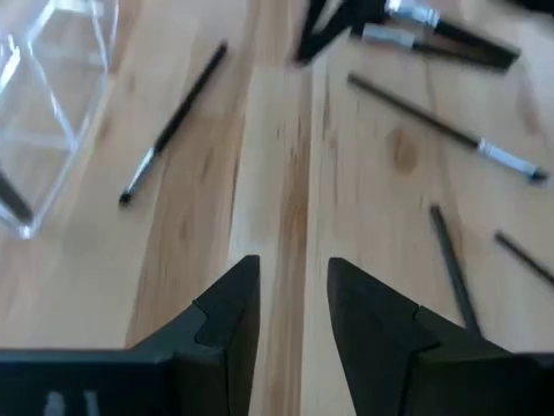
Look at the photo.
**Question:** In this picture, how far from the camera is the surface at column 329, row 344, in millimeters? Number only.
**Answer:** 193

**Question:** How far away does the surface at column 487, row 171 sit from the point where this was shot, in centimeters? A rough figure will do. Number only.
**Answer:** 26

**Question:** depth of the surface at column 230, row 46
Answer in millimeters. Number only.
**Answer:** 271

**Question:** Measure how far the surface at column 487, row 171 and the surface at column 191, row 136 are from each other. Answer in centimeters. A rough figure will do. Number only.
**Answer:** 20

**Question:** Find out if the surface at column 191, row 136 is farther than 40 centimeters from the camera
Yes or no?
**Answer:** No

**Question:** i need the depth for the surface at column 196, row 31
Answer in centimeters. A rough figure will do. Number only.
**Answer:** 27

